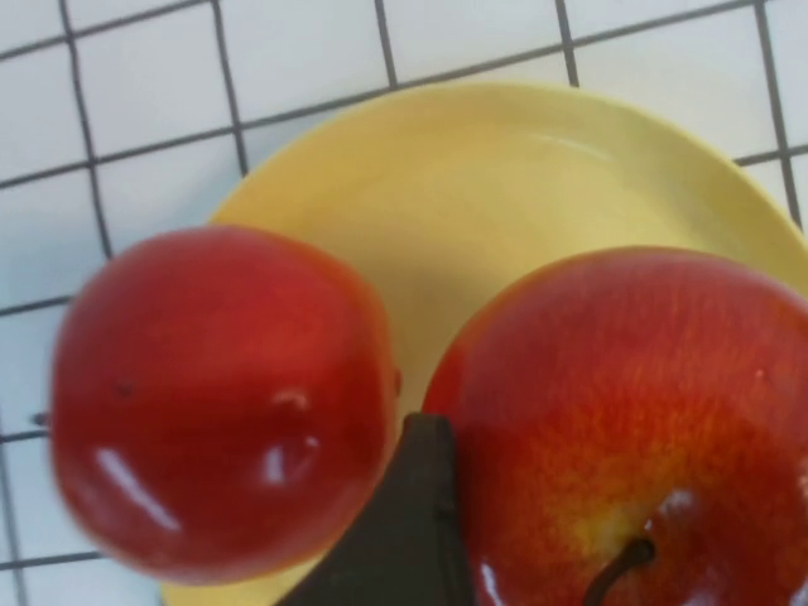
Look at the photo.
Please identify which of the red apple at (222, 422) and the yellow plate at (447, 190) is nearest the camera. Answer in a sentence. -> Comparing how far the red apple at (222, 422) and the yellow plate at (447, 190) are from the camera, the nearer is the red apple.
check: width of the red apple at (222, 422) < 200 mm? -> yes
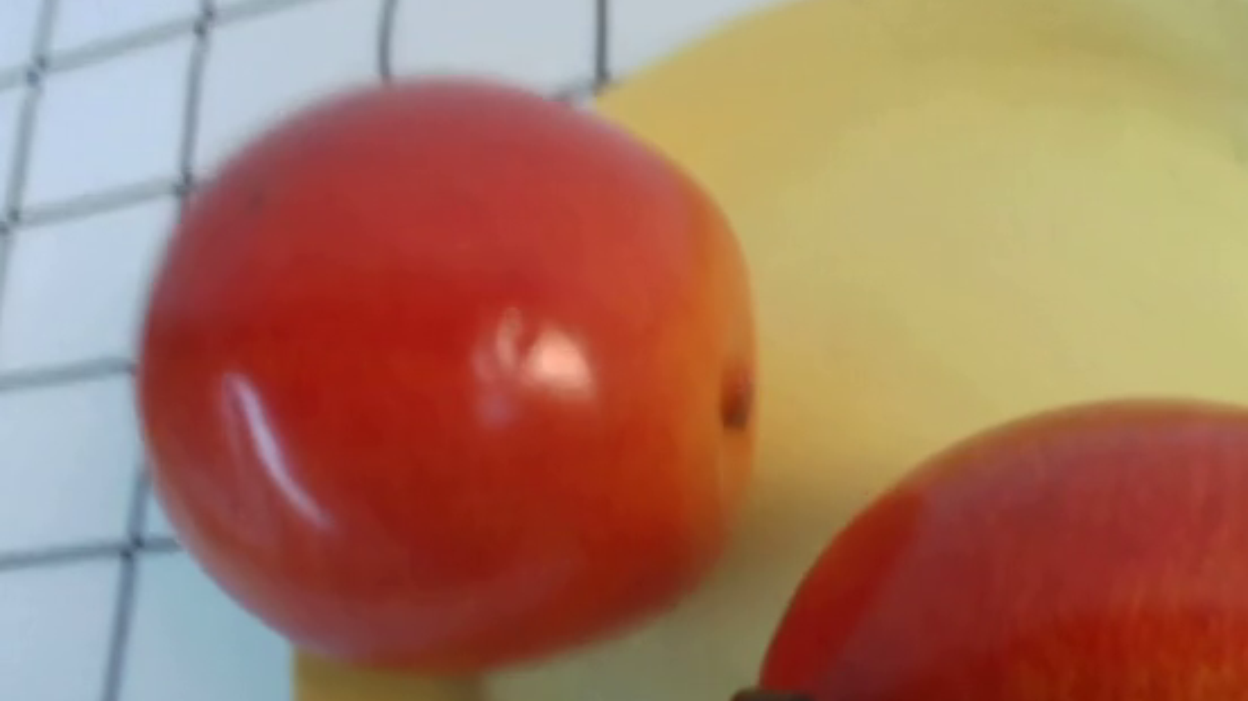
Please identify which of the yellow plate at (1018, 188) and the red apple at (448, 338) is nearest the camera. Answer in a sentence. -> Comparing how far the yellow plate at (1018, 188) and the red apple at (448, 338) are from the camera, the nearer is the red apple.
